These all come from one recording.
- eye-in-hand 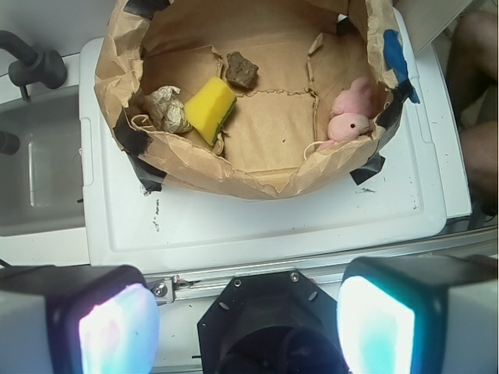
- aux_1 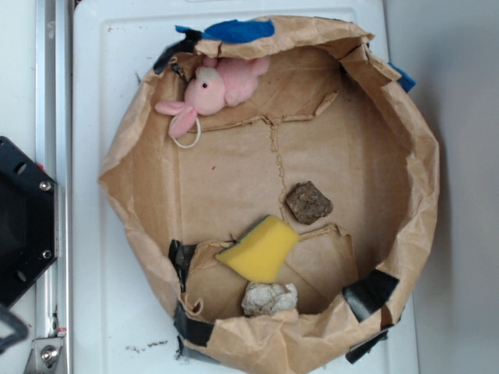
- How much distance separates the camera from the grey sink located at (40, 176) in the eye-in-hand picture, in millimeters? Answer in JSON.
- {"answer_mm": 372}
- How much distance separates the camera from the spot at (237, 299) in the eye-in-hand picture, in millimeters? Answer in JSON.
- {"answer_mm": 259}
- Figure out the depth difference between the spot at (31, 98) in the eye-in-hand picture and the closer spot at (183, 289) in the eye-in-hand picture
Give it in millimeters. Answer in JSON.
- {"answer_mm": 51}
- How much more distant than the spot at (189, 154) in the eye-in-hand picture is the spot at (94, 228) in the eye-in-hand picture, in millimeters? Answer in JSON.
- {"answer_mm": 123}
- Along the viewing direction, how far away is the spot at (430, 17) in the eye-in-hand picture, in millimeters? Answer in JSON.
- {"answer_mm": 255}
